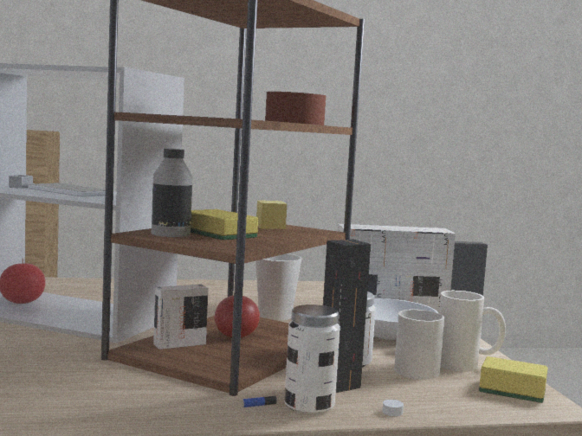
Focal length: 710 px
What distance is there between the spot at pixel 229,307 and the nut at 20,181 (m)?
about 0.46 m
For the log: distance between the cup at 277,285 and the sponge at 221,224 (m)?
about 0.30 m
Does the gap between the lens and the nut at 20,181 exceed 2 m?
nope
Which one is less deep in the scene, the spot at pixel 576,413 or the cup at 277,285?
the spot at pixel 576,413
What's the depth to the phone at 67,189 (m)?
about 1.21 m
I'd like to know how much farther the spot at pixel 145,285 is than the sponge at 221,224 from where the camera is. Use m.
about 0.16 m
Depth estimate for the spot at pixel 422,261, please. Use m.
about 1.33 m
